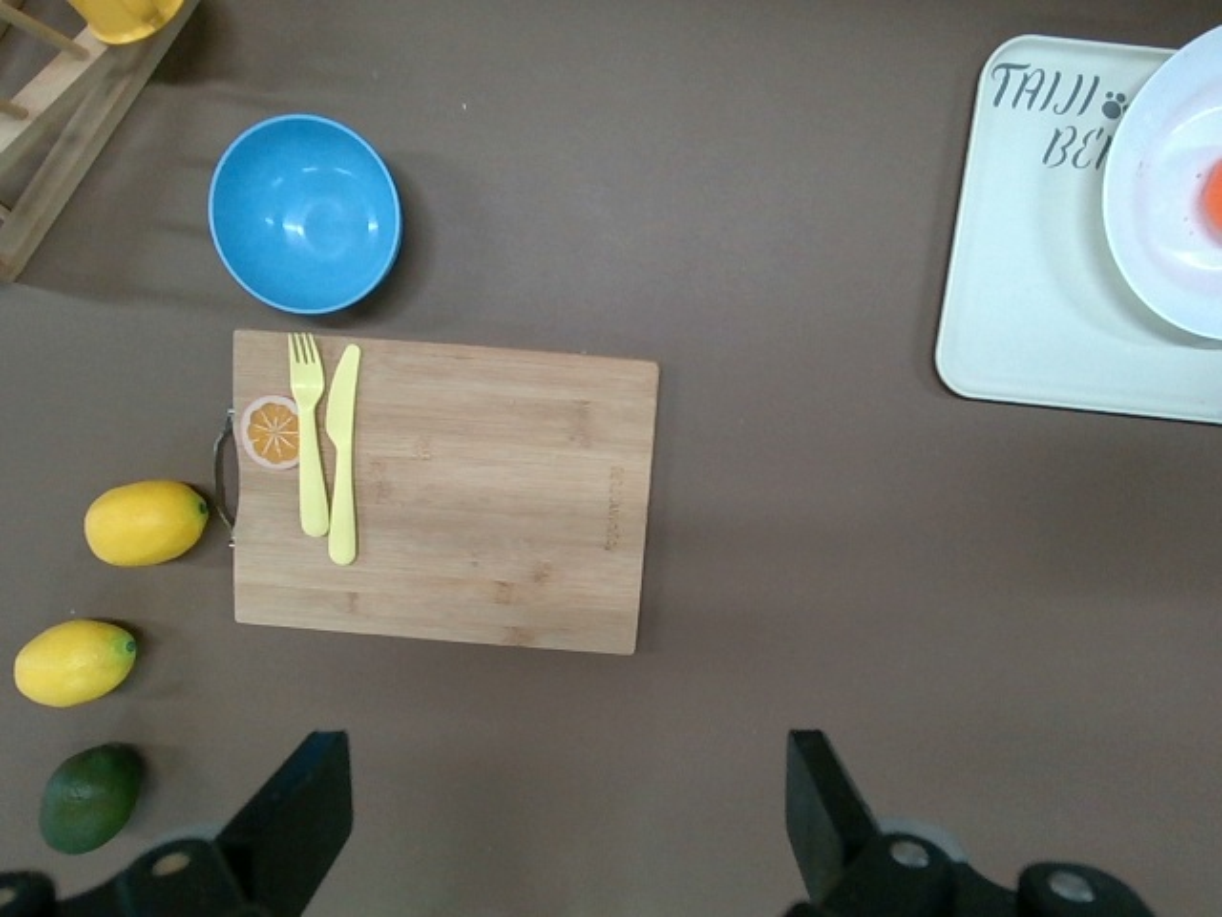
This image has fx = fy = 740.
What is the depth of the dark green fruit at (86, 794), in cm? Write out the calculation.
Actual span ≈ 6.4 cm
Opposite edges: (53, 777), (128, 815)
Span in the image = √((128 − 53)² + (815 − 777)²) = 84 px
Depth = focal length × actual span ÷ span in the image = 740 × 6.4 ÷ 84 = 56.4 cm
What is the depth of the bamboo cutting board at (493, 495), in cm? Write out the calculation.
Actual span ≈ 32.1 cm
Opposite edges: (241, 476), (646, 508)
Span in the image = √((646 − 241)² + (508 − 476)²) = 406 px
Depth = focal length × actual span ÷ span in the image = 740 × 32.1 ÷ 406 = 58.5 cm
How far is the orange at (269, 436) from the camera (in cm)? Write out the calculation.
Actual span ≈ 5.5 cm
Opposite edges: (269, 396), (269, 467)
Span in the image = 467 − 396 = 71 px
Depth = focal length × actual span ÷ span in the image = 740 × 5.5 ÷ 71 = 57.3 cm
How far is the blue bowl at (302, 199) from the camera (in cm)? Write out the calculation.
Actual span ≈ 13.6 cm
Opposite edges: (304, 115), (304, 314)
Span in the image = 314 − 115 = 199 px
Depth = focal length × actual span ÷ span in the image = 740 × 13.6 ÷ 199 = 50.6 cm
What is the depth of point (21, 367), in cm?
58.2
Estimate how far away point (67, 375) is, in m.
0.582
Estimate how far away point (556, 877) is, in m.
0.643
